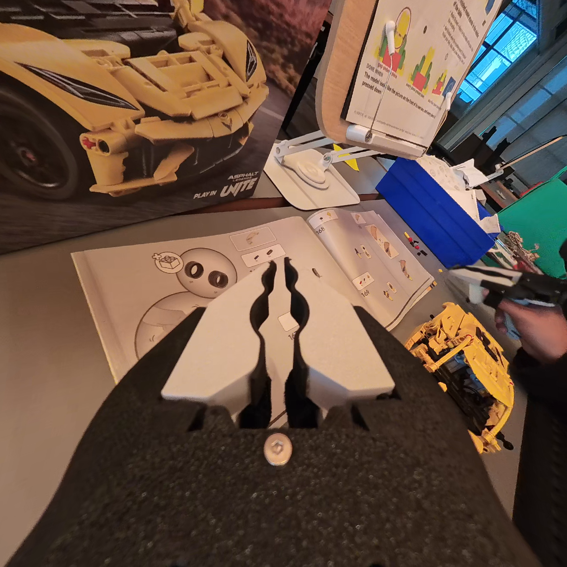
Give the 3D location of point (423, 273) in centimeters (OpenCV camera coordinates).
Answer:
(27.9, -2.1, 47.5)

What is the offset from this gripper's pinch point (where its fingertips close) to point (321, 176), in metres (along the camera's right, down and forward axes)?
(0.072, -0.191, 0.305)

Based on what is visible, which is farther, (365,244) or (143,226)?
(365,244)

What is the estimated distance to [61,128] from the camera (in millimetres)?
133

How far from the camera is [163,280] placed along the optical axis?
20.6cm

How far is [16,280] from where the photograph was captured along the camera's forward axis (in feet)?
0.53

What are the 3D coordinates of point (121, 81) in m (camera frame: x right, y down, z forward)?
(-0.093, -0.115, 0.136)

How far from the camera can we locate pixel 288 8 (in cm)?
17.4

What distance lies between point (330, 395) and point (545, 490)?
0.41 m

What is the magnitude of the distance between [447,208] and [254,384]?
598 millimetres

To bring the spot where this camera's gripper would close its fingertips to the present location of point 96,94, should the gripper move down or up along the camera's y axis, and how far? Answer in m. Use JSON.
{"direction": "up", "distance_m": 0.091}

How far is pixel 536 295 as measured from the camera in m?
0.38

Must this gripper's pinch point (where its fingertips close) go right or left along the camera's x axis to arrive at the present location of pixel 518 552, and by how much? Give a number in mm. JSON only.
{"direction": "right", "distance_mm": 40}

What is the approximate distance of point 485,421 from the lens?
25.5 centimetres

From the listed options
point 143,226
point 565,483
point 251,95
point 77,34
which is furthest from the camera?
point 565,483

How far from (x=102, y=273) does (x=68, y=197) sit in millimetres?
56

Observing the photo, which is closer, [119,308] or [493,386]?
[119,308]

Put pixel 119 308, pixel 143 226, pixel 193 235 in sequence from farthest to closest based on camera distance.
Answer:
pixel 193 235 → pixel 143 226 → pixel 119 308

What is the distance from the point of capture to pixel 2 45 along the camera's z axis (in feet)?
0.33

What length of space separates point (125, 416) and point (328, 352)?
0.188 ft

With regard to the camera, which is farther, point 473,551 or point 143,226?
point 143,226

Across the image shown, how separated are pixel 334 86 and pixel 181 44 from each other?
0.498 ft

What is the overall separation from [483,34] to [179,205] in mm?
515

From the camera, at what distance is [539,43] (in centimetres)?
443.9

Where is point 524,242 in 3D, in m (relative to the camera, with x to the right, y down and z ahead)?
(1.152, -0.195, 1.135)

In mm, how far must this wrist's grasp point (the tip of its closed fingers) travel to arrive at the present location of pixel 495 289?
447

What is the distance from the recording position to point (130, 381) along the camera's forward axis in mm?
67
